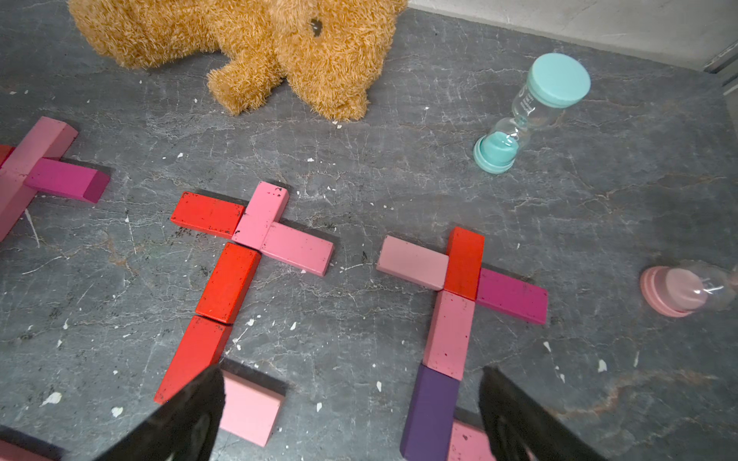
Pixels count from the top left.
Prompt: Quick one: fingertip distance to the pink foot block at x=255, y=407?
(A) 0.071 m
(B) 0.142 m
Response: B

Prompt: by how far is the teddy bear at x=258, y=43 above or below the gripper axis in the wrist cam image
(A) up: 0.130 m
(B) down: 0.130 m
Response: A

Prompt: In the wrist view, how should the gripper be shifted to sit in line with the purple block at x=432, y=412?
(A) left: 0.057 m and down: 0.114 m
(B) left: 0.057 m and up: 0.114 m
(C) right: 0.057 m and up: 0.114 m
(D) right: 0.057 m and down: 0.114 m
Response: D

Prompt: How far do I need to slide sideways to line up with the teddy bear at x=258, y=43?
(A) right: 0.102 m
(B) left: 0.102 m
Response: B

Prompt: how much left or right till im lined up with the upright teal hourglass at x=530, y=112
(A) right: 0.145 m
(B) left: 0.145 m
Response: A

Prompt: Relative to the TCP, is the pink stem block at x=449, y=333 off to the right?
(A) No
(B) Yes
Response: B

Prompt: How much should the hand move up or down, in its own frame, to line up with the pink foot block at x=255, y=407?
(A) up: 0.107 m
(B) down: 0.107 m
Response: B

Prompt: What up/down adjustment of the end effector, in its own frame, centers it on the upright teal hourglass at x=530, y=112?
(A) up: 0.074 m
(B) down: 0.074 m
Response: A

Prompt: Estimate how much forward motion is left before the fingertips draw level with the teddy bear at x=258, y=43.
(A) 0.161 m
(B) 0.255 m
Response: B

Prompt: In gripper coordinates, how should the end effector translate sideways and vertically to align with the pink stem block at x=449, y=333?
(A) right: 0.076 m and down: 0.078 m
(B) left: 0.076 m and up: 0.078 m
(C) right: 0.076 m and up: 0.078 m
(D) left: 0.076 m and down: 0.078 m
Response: A

